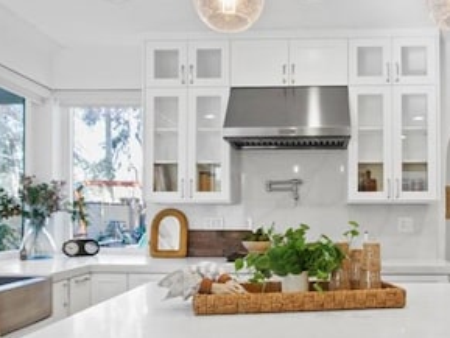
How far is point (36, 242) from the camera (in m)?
3.96
